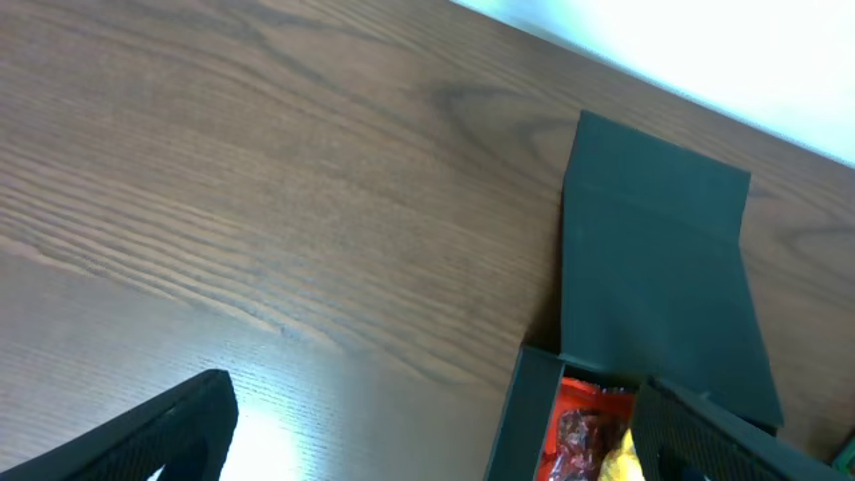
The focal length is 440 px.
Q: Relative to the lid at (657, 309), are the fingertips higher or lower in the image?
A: Lower.
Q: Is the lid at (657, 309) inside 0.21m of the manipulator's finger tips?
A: No.
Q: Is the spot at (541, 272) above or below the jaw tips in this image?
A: Above.
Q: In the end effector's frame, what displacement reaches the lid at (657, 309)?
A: Right: 0.196m, down: 0.145m, forward: 0.240m.
